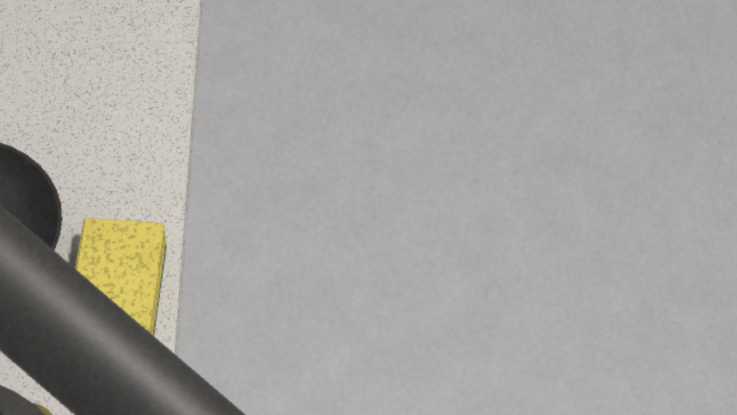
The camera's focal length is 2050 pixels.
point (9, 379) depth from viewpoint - 1.40 m
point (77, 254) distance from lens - 1.42 m
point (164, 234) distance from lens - 1.44 m
